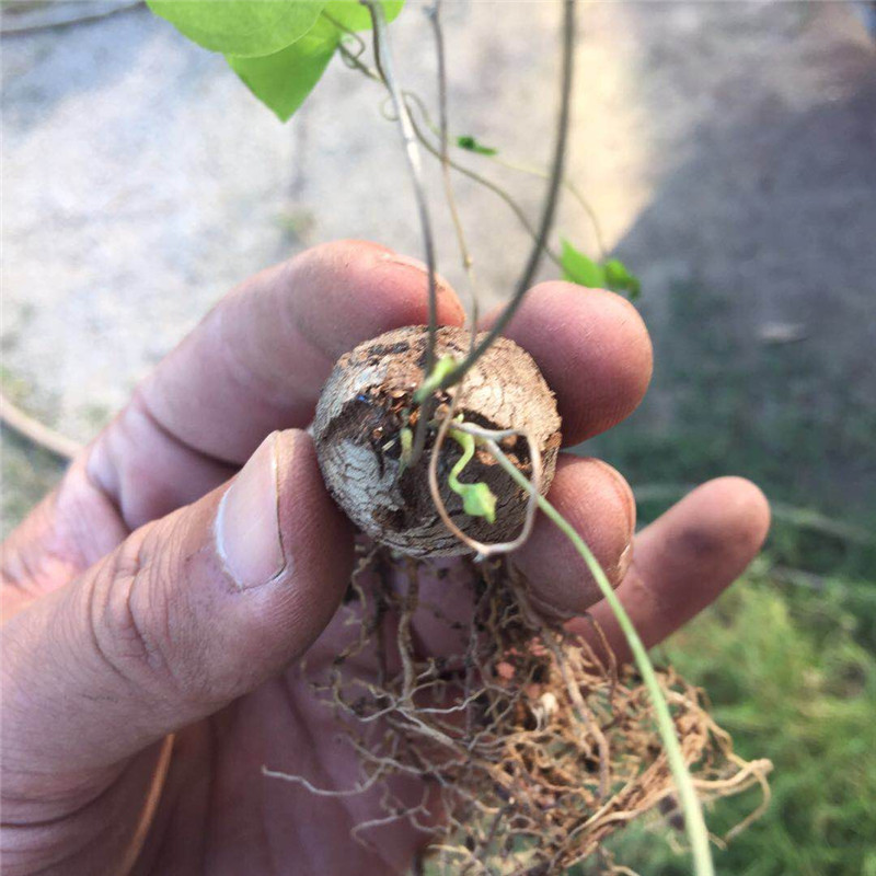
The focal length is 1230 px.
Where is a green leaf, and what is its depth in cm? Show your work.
Location: (288, 70)
Opposite edges: (252, 92), (339, 37)
Apparent size = sqrt((339 - 252)**2 + (92 - 37)**2) = 103 px
Real size ~ 1.7 cm
Distance = focal length * real size / apparent size = 1230 * 1.7 / 103 = 20.3 cm
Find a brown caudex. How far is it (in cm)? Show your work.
Location: (380, 450)
Opposite edges: (319, 457), (557, 417)
Apparent size = sqrt((557 - 319)**2 + (457 - 417)**2) = 241 px
Real size ~ 3.5 cm
Distance = focal length * real size / apparent size = 1230 * 3.5 / 241 = 17.9 cm
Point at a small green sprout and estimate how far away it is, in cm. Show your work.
Location: (471, 492)
Opposite edges: (453, 429), (487, 521)
Apparent size = sqrt((487 - 453)**2 + (521 - 429)**2) = 98 px
Real size ~ 1.3 cm
Distance = focal length * real size / apparent size = 1230 * 1.3 / 98 = 16.3 cm
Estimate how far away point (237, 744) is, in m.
0.24
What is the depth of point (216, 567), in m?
0.18
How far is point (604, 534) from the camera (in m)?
0.20
